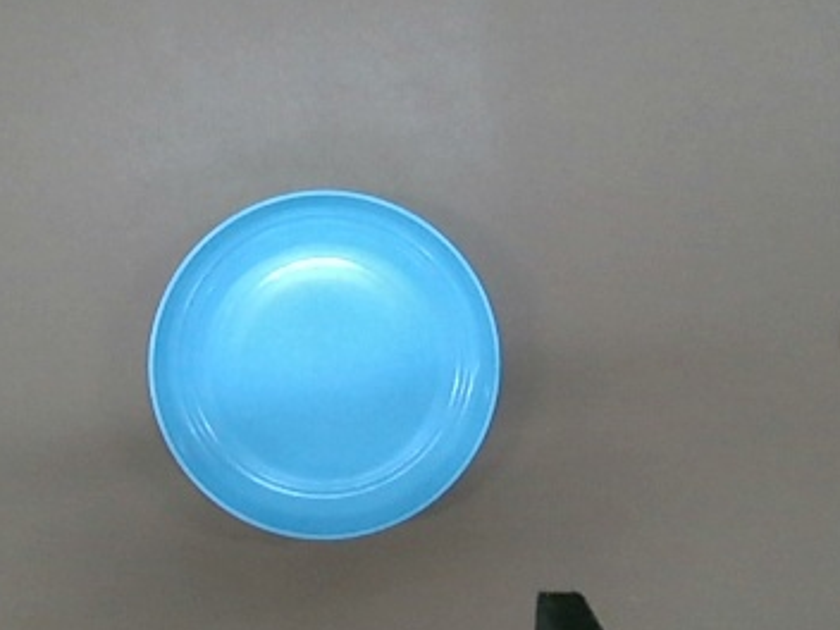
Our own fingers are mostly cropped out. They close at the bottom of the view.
Prompt: How far ahead of your fingertips is the blue plate seen at (325, 335), counting only the way the gripper faces?
[A] 21.0 centimetres [B] 37.5 centimetres
Response: B

Prompt: Which way should I jog the tool to line it up with the blue plate seen at (325, 335), left or right?
[A] right [B] left
Response: A

